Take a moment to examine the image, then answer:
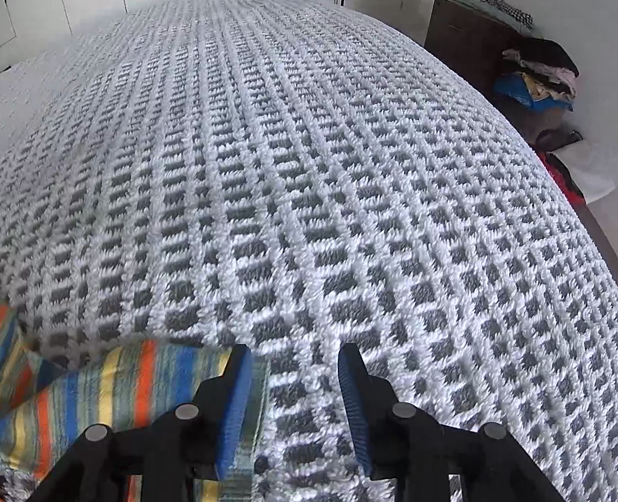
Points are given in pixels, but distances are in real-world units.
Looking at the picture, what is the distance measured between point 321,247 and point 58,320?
0.856ft

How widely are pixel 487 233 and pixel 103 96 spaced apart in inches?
26.55

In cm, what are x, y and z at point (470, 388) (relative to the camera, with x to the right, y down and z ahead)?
(13.6, 11.1, 21.3)

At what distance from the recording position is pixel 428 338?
0.783ft

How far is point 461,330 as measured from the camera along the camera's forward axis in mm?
242

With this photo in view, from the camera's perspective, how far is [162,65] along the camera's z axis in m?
0.509

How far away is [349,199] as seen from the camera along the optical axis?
306 millimetres

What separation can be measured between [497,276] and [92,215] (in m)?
0.435

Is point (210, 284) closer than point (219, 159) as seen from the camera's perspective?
Yes

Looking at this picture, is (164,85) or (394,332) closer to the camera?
(394,332)

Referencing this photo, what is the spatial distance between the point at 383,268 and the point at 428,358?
0.288 ft

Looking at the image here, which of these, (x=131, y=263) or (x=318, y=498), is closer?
(x=318, y=498)

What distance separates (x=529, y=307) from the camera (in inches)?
10.08

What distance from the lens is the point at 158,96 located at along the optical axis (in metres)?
0.425

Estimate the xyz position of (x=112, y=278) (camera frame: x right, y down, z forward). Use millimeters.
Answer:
(-178, 22, 240)

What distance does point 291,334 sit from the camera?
227 mm

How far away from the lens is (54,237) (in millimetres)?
266
